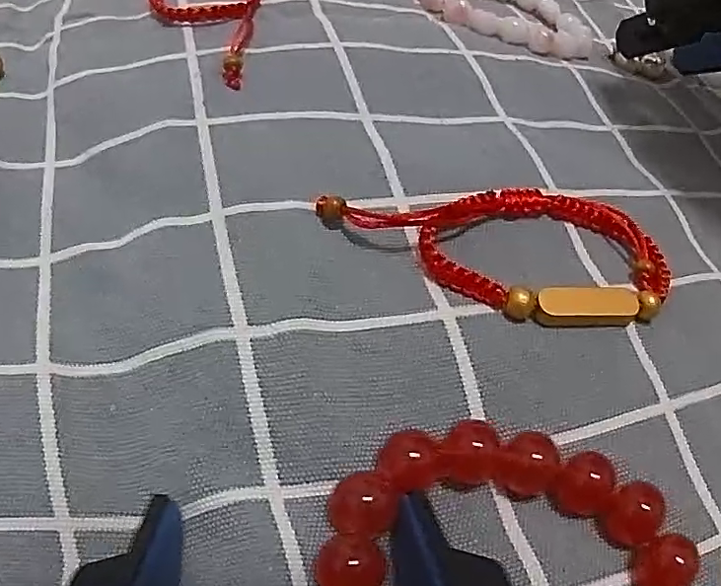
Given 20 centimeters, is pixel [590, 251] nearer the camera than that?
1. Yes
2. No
1.
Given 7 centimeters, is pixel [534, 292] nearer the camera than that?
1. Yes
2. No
2.
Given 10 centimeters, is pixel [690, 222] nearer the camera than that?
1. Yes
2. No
2.
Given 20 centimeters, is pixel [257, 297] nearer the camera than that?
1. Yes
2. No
1.
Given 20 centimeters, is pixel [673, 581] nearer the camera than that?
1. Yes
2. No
1.
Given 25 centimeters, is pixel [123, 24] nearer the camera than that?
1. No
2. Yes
2.
